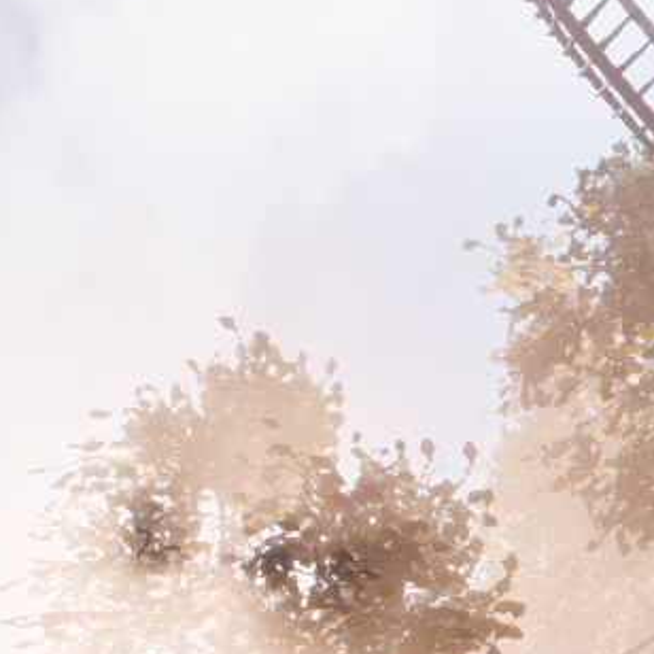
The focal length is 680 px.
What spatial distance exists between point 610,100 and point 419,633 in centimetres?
1745

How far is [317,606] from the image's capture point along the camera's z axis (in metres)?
12.8

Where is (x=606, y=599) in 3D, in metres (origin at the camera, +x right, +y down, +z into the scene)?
(24.98, 24.95, 60.35)

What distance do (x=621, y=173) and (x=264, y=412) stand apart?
2164cm

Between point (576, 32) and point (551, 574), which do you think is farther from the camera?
point (551, 574)

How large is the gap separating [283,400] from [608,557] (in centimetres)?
4453

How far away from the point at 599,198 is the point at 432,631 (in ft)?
63.2

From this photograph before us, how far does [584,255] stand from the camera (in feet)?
86.9

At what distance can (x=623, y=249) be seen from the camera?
25803 mm

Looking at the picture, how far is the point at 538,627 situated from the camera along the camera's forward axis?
51.6 metres

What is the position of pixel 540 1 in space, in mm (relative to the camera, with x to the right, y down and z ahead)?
(6487, -9831, 22972)

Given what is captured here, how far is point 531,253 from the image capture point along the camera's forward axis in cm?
3258

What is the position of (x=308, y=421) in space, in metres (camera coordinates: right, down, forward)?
(-0.53, 2.63, 17.85)

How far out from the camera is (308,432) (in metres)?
19.6

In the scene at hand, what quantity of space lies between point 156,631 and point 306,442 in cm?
704

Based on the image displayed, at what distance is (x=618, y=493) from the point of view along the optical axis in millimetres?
26909

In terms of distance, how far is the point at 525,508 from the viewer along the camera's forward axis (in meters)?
56.6

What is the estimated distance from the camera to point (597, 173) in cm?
2635

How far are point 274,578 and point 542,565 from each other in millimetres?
54983
